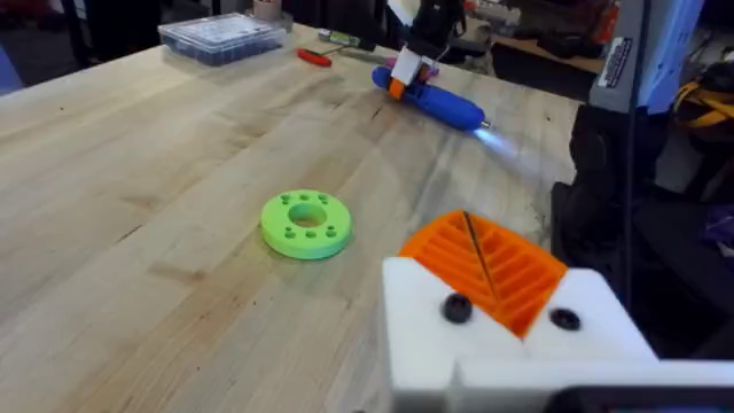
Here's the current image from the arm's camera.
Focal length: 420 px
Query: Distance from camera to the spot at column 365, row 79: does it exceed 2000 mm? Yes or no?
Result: No
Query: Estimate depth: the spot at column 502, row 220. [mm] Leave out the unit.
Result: 490
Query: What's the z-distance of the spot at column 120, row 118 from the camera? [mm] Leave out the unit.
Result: 535
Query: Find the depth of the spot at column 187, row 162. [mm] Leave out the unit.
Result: 483
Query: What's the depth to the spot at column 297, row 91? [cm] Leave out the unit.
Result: 68.6
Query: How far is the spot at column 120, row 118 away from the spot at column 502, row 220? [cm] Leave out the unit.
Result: 49.4
